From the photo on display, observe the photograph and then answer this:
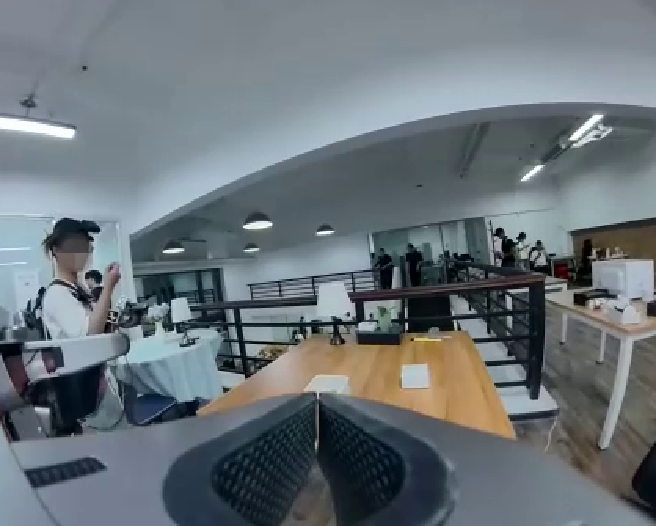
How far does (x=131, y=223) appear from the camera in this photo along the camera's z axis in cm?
297.5

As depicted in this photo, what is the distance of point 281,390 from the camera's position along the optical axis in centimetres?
86.9

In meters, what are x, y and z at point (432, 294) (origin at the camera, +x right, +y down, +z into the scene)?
(0.720, 0.210, 1.550)

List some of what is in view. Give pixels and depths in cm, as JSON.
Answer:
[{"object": "packet", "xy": [415, 376], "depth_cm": 77.8}, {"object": "container", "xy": [328, 383], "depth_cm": 78.6}]

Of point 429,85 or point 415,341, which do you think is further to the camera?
point 429,85

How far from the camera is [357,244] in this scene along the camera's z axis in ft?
23.151

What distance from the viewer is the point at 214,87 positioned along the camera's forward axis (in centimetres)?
227.2

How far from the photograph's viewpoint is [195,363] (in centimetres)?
155.0

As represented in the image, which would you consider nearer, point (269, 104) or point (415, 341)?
point (415, 341)

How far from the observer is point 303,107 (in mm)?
1862

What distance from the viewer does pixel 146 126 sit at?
276.0cm

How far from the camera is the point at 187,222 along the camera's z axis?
19.134 ft

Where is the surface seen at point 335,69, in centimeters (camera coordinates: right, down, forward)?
(6.7, -166.5, 175.0)

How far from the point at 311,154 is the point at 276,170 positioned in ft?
1.231

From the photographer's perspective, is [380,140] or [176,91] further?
[176,91]

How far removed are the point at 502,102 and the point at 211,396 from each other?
9.932 feet

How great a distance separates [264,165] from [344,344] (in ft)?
5.353

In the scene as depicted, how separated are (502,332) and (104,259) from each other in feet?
19.069
